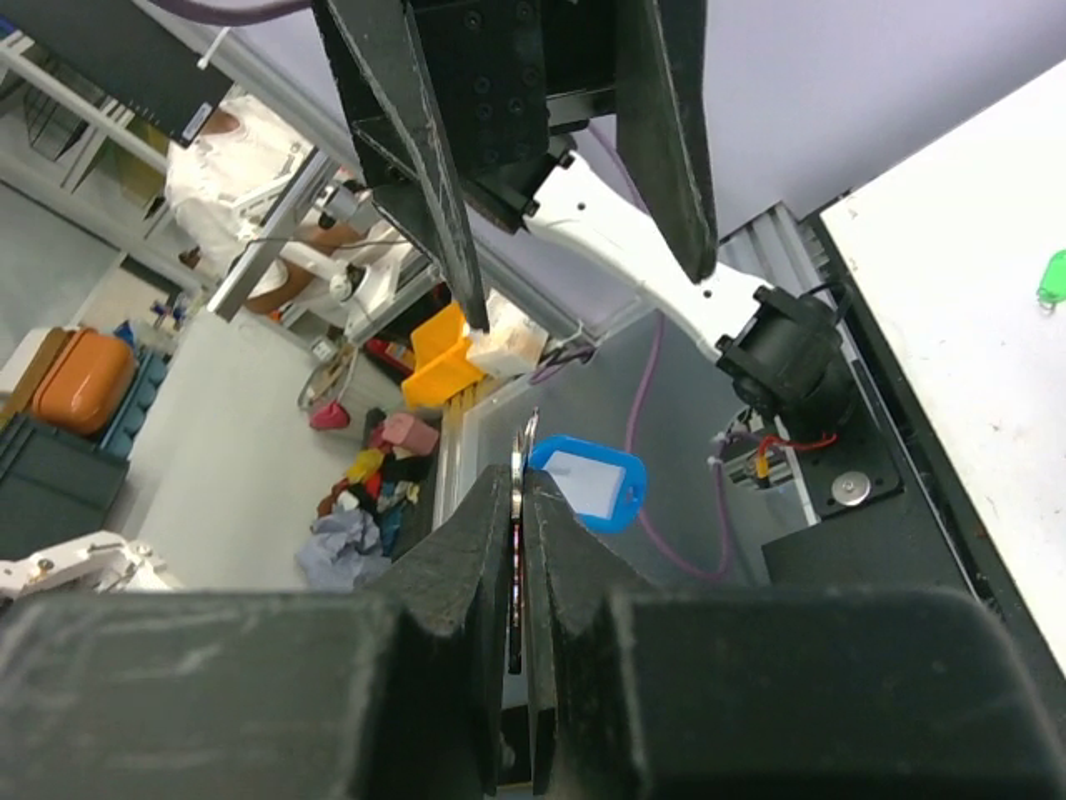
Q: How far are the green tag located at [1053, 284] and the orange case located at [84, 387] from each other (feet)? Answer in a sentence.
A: I get 7.8 feet.
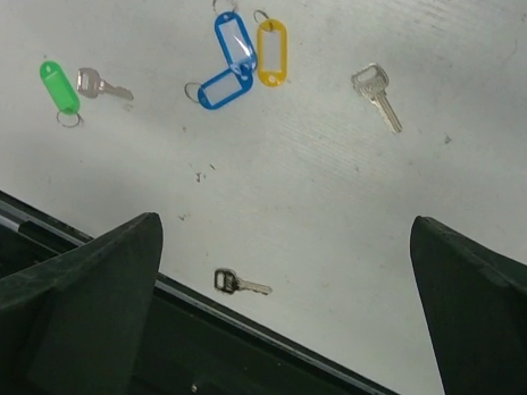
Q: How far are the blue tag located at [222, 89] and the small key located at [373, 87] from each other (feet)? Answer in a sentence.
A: I get 0.4 feet.
